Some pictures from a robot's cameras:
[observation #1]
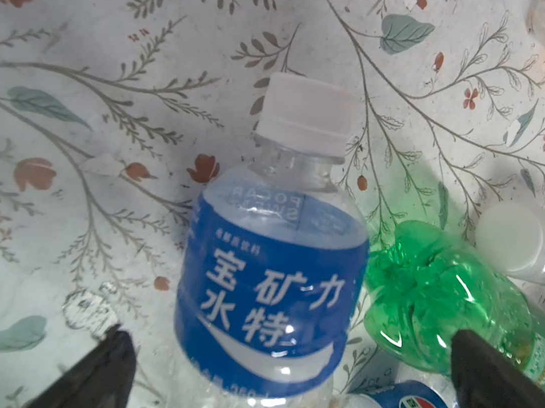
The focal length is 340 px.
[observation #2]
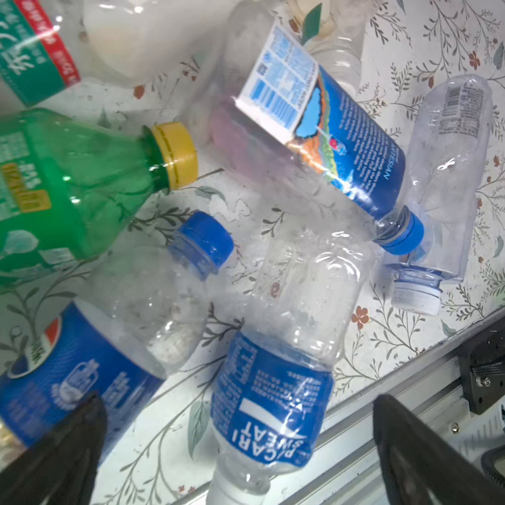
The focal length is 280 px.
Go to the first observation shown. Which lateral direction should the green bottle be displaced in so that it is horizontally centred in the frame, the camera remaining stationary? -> Left
